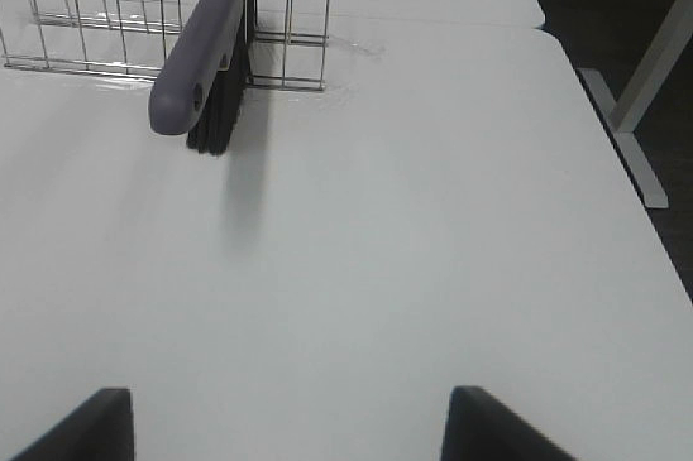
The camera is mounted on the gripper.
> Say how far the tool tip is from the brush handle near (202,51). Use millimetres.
Around 330 mm.
